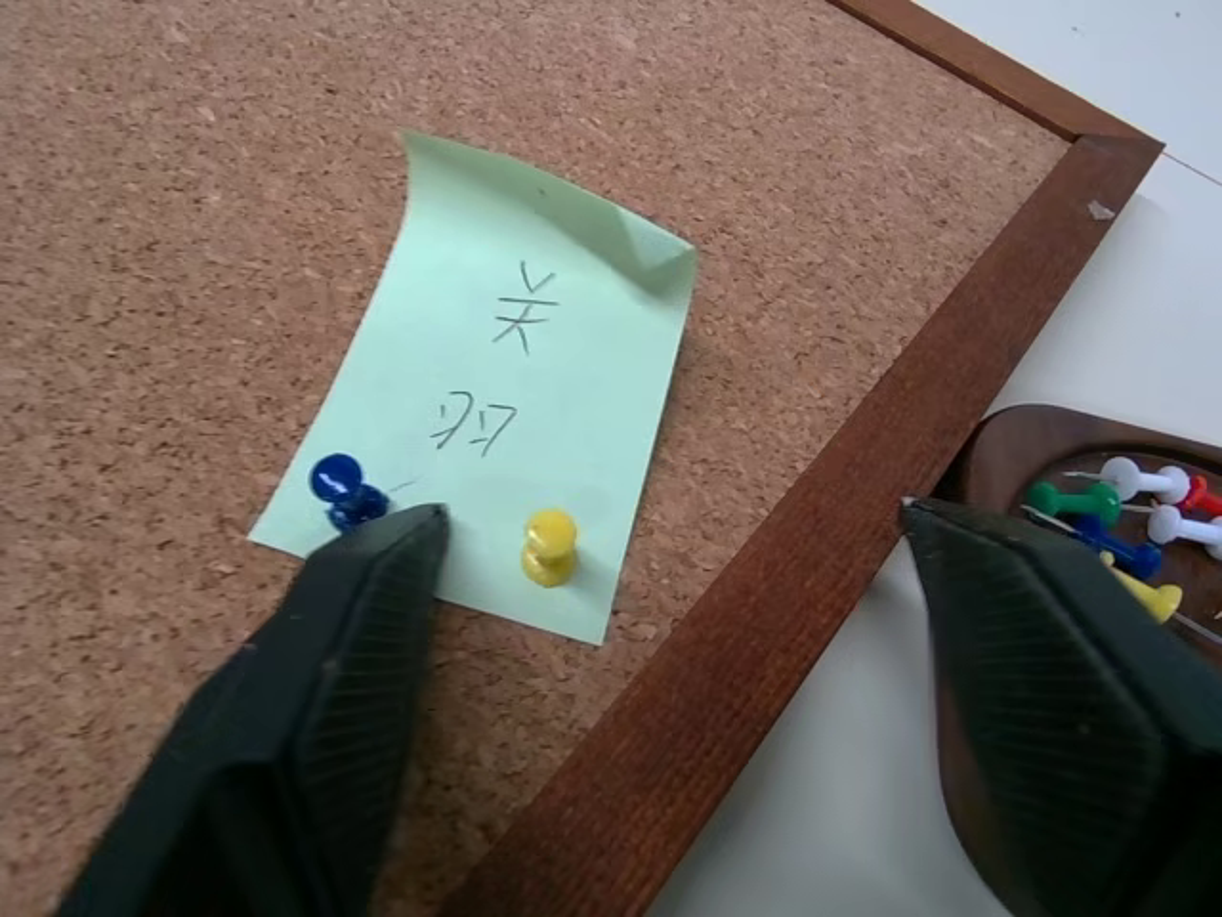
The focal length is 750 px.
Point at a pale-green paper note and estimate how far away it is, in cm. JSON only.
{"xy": [506, 354], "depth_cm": 12.5}
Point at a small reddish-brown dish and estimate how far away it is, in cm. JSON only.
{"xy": [1119, 526], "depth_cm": 13.1}
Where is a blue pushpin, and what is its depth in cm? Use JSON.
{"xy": [344, 490], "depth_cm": 9.9}
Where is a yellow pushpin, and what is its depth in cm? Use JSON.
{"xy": [550, 547], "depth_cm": 9.9}
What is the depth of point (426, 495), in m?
0.110
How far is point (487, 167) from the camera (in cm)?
13.4
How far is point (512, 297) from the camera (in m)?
0.131
